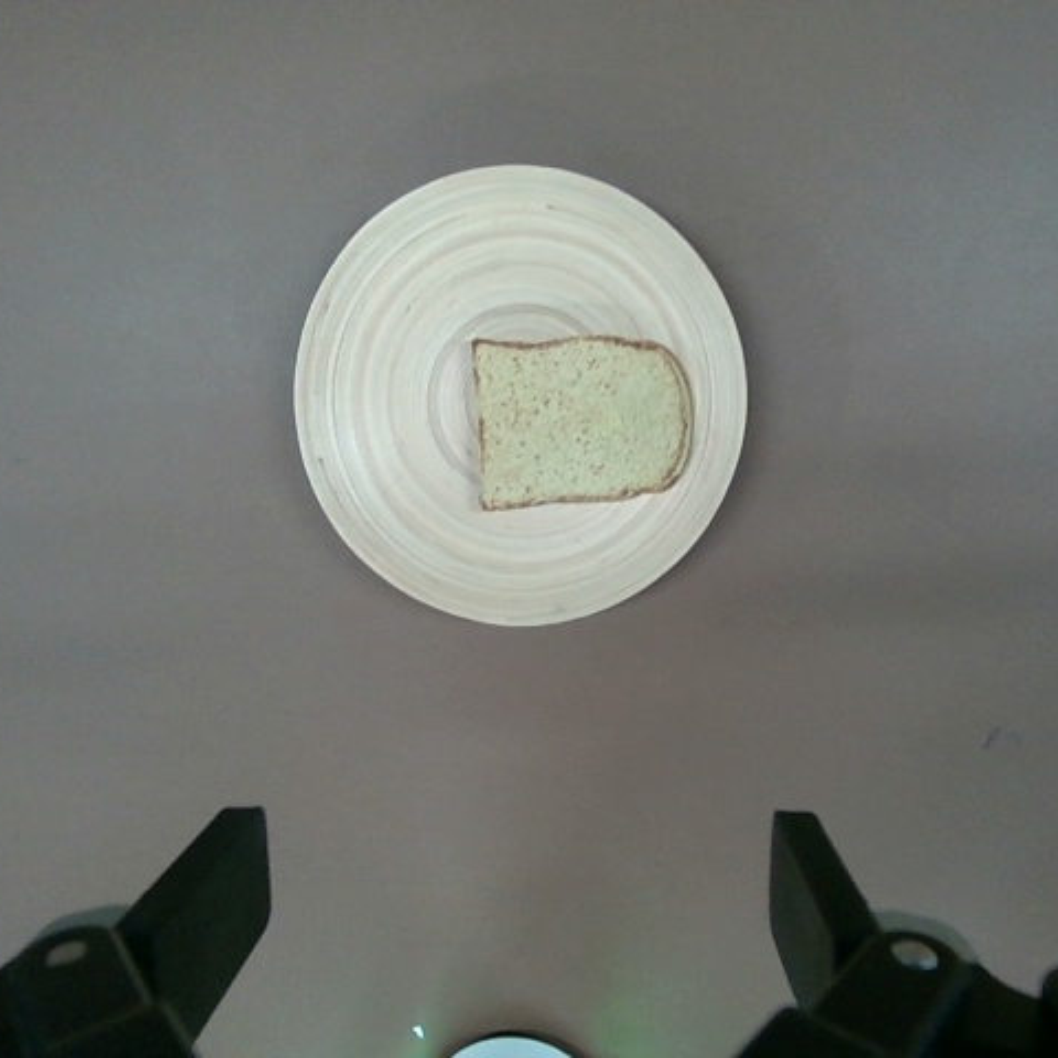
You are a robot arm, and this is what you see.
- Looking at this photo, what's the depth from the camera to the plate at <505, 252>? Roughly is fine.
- 0.57 m
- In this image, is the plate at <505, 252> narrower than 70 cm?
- yes
